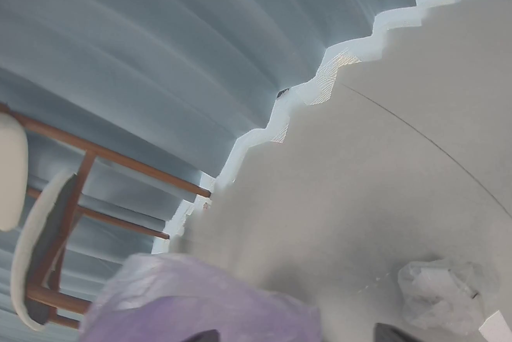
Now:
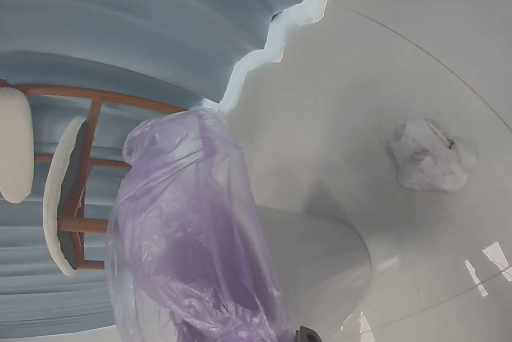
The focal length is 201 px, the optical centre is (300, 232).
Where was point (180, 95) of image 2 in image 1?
[176, 165]
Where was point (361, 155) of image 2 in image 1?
[361, 274]
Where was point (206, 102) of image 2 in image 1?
[202, 175]
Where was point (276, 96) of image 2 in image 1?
[273, 183]
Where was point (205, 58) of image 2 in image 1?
[206, 129]
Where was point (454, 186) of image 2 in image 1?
[469, 329]
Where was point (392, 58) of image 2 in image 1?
[403, 156]
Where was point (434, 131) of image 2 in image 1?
[457, 283]
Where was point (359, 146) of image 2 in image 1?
[359, 263]
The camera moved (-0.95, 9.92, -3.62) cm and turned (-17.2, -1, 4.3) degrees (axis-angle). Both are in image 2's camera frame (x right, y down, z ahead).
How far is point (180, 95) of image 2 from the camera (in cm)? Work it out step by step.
In image 1: (176, 165)
Lens distortion: too large to triangulate
Depth by eye ≈ 53.9 cm
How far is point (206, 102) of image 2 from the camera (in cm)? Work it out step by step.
In image 1: (202, 175)
Lens distortion: too large to triangulate
Depth by eye ≈ 61.6 cm
